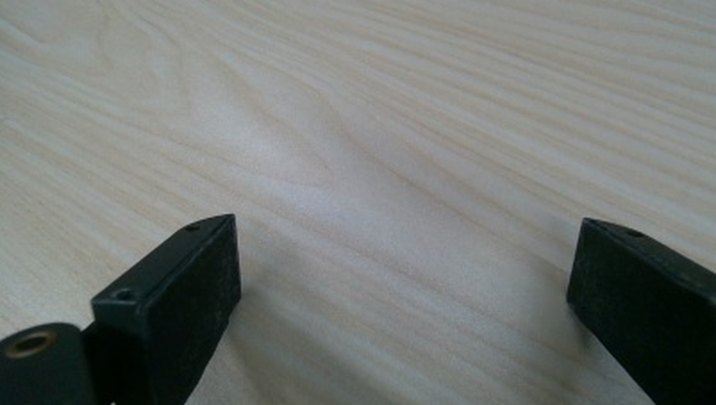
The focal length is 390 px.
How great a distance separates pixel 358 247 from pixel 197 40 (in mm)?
105

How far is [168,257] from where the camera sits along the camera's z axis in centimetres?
6.6

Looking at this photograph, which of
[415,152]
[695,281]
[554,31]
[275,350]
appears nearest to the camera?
[695,281]

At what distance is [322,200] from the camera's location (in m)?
0.115

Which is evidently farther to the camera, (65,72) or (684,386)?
(65,72)

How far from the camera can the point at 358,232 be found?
0.110m

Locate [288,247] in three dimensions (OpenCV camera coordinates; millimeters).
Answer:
(-19, 12, 108)

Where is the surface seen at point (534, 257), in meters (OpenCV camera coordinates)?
(0.048, 0.015, 0.105)

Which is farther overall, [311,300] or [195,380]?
[311,300]

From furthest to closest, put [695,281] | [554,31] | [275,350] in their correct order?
[554,31], [275,350], [695,281]

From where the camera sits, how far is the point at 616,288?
72mm

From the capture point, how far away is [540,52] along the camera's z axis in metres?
0.143

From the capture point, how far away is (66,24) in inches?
6.06

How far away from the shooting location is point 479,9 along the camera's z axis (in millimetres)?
155

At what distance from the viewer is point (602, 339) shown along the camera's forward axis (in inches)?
3.06

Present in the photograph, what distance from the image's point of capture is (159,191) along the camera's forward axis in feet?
0.384

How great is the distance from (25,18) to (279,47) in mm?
103

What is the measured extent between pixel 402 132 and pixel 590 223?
64 millimetres

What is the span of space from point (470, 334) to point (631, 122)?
0.092m

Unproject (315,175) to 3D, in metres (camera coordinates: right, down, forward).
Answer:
(-0.013, -0.008, 0.119)

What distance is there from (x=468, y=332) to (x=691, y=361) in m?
0.046

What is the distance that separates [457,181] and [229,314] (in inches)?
2.89

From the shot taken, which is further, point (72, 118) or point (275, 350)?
point (72, 118)
